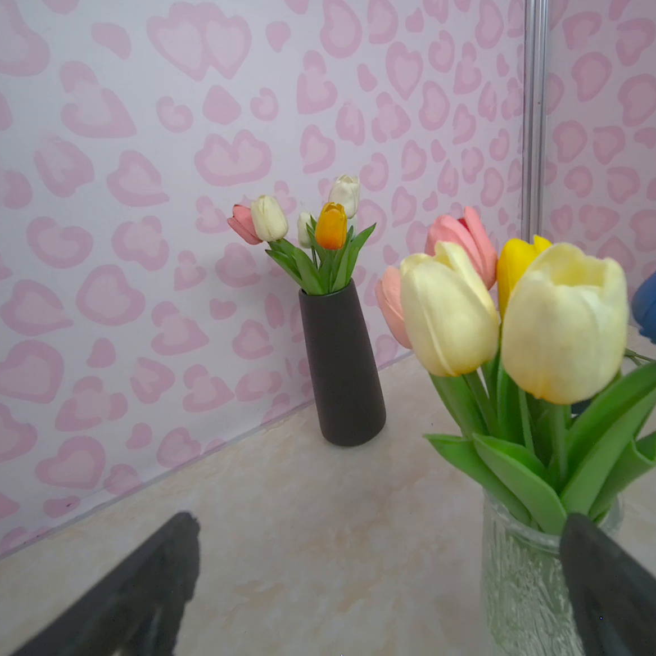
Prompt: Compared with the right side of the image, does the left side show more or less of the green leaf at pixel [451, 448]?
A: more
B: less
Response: B: less

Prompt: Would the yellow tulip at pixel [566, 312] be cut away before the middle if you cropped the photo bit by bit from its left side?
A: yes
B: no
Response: B: no

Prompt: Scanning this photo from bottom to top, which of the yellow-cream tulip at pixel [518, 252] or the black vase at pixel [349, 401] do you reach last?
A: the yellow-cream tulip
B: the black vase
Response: A: the yellow-cream tulip

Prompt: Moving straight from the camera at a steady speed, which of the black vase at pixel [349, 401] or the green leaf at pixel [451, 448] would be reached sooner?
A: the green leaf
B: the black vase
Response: A: the green leaf

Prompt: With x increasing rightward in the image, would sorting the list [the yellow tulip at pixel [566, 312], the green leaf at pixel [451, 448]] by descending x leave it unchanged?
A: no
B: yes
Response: B: yes

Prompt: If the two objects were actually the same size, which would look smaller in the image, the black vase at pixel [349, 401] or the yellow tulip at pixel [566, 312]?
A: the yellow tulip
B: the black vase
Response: B: the black vase

